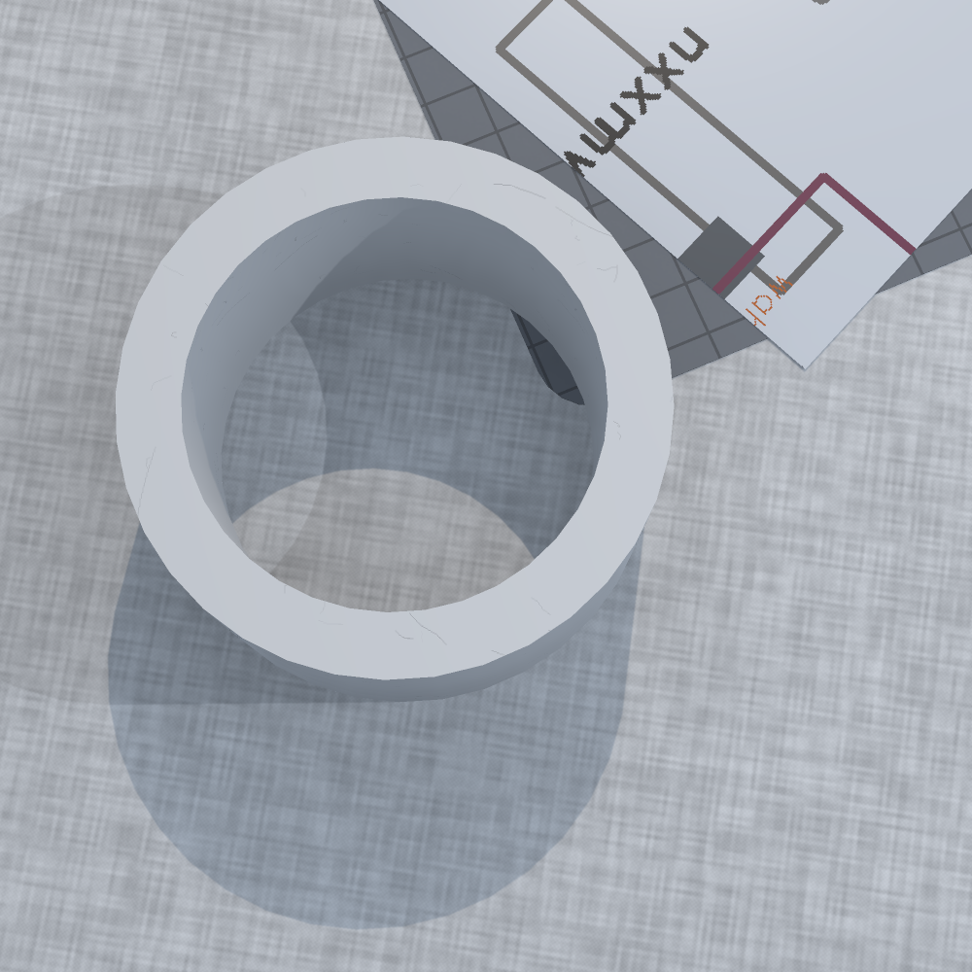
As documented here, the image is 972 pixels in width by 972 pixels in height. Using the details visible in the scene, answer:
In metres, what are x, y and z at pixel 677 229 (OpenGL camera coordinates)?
(0.040, 0.054, -0.378)

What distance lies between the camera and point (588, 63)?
1.263 feet

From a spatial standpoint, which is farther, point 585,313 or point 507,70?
point 507,70

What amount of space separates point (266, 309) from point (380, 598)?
6.2cm

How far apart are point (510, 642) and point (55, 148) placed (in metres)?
0.154

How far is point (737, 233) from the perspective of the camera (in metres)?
0.377

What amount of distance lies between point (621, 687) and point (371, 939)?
69 millimetres

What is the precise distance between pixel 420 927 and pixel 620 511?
95 mm

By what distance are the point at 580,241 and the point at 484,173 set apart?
0.022 m

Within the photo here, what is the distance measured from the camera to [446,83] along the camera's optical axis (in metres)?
0.385

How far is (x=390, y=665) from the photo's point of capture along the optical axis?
31.2cm

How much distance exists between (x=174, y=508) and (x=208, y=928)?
0.088 meters

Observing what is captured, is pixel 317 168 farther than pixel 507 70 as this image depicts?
No

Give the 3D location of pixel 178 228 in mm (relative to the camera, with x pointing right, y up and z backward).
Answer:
(-64, 54, -379)

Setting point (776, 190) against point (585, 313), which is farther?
point (776, 190)

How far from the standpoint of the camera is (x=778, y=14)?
0.387m

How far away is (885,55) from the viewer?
38.5cm

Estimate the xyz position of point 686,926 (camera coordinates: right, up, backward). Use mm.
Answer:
(39, -85, -350)

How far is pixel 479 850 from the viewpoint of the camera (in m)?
0.354

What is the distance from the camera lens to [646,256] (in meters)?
0.377

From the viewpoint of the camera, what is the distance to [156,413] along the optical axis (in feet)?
1.054
